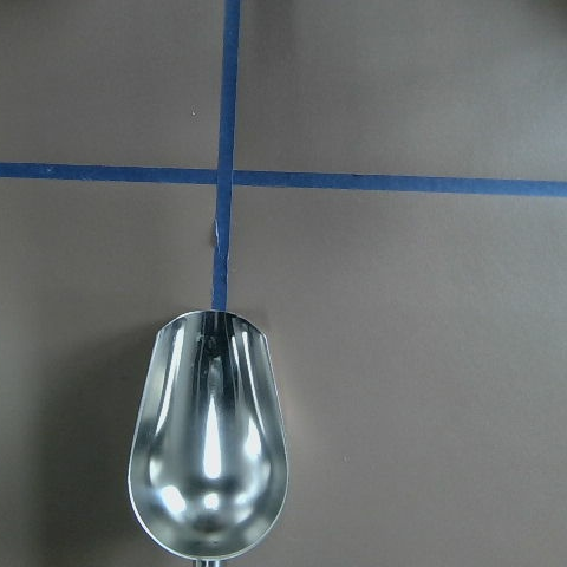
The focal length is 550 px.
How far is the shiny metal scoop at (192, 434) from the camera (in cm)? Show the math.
Real size ≈ 9.5 cm
Edge pixels: (137, 425), (285, 451)
Size in the image = √((285 - 137)² + (451 - 425)²) = 150 px
Depth = focal length · real size / size in the image = 550 · 9.5 / 150 = 34.8 cm
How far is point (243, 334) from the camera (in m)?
0.358
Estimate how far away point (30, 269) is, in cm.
37.2
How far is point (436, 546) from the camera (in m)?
0.369
